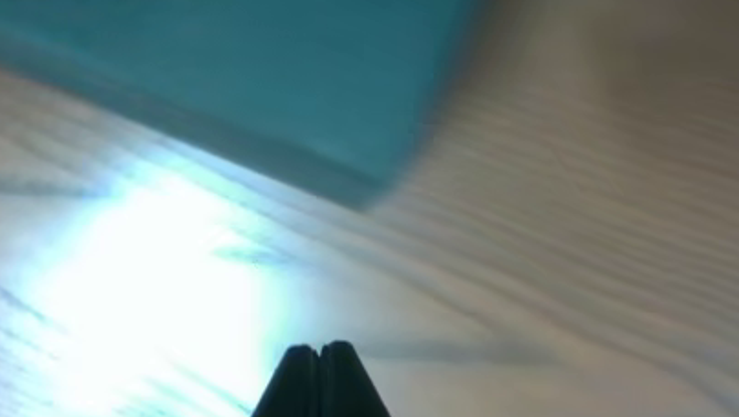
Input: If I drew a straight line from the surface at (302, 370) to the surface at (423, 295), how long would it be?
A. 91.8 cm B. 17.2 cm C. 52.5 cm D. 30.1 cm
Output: B
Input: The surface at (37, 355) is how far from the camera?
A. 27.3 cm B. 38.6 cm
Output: A
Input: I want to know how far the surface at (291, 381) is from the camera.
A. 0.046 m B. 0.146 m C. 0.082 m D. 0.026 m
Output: C
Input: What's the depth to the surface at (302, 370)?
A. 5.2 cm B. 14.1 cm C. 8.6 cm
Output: C
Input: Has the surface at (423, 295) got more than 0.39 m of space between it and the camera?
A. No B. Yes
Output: A
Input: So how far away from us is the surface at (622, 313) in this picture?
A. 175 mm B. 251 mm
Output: B
